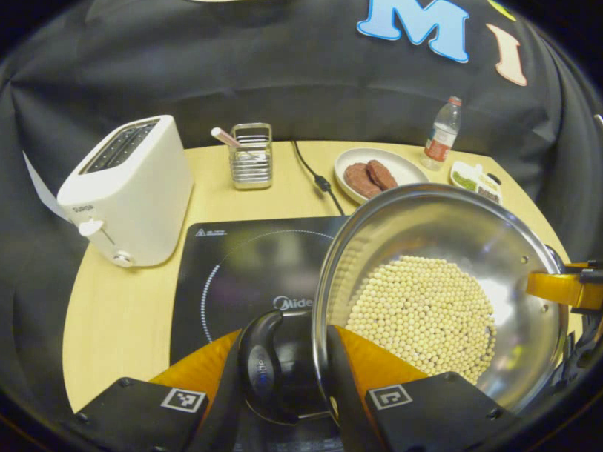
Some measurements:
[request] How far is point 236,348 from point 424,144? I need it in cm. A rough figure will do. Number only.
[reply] 74
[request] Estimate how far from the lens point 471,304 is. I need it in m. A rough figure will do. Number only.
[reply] 0.20
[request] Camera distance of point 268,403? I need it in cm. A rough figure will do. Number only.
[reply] 9
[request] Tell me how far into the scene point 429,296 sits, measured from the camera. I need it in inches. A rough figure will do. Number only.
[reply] 8
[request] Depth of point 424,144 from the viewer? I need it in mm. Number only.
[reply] 615
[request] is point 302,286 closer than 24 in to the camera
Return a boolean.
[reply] True
